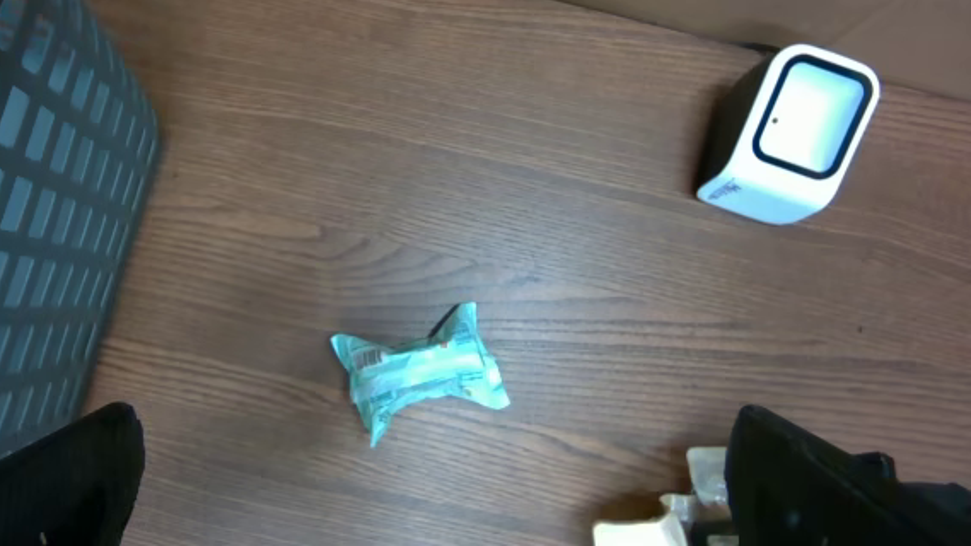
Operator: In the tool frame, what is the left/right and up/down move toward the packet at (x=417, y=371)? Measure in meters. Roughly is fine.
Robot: 0.01 m to the left, 0.19 m down.
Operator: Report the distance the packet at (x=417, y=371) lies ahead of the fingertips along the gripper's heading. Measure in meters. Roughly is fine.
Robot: 0.25 m.
